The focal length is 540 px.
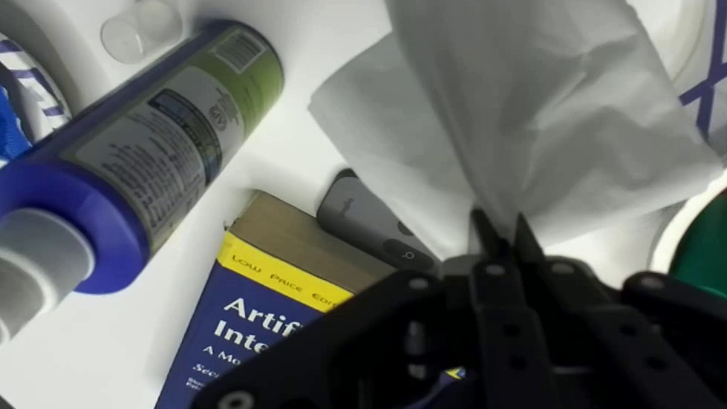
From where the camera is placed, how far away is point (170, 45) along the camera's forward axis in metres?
0.281

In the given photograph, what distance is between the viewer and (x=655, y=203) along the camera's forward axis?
0.159m

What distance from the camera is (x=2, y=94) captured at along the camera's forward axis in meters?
0.293

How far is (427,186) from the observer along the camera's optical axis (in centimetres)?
16.6

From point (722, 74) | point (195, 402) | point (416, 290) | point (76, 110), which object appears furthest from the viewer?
point (76, 110)

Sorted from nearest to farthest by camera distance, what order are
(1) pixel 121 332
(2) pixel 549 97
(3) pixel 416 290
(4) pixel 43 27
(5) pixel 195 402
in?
(5) pixel 195 402 < (3) pixel 416 290 < (2) pixel 549 97 < (4) pixel 43 27 < (1) pixel 121 332

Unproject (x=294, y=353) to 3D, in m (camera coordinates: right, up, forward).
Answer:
(-0.012, -0.027, 0.099)

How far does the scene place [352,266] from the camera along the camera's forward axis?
12.48 inches

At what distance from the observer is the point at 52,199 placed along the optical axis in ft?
0.543

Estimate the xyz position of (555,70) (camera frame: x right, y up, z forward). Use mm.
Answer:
(57, 40, 157)

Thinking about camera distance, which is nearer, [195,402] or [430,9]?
[195,402]

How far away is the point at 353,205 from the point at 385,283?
19.6cm

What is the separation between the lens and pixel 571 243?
311 millimetres

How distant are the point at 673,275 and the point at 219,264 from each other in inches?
8.99

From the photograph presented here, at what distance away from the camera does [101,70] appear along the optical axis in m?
0.306

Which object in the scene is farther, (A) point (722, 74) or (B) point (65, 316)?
(B) point (65, 316)

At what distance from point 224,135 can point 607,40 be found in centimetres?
14.6

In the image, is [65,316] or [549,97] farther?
[65,316]

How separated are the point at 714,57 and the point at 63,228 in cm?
25.6

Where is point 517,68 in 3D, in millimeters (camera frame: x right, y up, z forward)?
(46, 40, 158)

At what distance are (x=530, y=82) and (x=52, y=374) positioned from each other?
0.515m

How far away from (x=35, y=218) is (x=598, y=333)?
15.2 cm

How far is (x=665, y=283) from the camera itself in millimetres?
117
